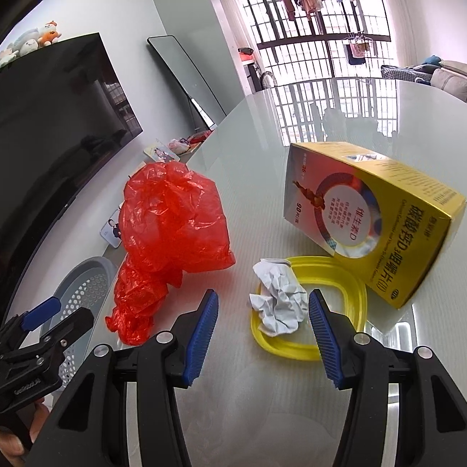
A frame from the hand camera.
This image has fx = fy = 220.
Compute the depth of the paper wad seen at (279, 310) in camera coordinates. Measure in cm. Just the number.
12.9
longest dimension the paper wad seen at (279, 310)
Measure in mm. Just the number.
52
